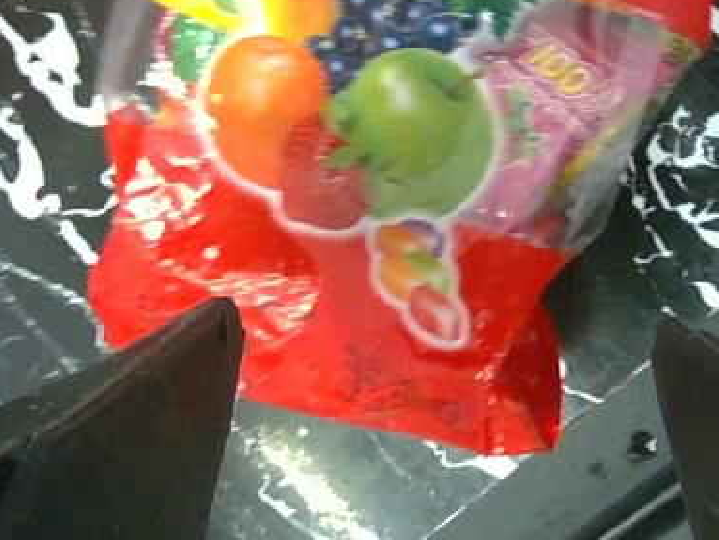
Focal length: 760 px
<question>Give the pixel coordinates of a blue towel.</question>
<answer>not found</answer>
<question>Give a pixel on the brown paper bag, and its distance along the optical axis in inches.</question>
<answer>not in this picture</answer>
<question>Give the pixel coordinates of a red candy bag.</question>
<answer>(x=387, y=98)</answer>
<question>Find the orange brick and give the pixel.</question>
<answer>orange brick not visible</answer>
